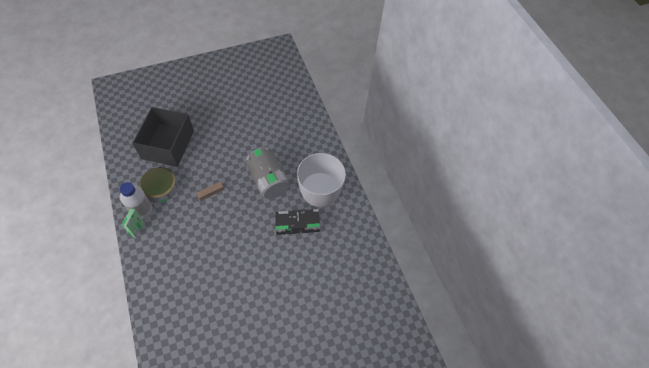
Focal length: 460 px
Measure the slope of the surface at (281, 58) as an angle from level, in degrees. 0
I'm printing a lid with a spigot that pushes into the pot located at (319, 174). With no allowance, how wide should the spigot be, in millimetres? 111
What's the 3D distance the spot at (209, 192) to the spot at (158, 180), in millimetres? 123
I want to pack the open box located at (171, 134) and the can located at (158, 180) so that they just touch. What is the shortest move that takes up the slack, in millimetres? 26
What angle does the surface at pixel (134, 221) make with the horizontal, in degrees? 89
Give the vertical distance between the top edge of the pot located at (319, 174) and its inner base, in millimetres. 76
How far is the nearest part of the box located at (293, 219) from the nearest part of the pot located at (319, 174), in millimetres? 16
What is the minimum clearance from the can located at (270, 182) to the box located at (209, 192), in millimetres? 73
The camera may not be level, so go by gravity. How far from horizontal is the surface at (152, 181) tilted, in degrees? 0
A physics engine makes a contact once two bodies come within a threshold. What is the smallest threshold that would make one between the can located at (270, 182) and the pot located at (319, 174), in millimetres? 21
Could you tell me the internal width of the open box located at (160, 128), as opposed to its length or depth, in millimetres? 93
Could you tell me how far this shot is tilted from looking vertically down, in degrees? 30
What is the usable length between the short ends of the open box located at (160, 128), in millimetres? 111
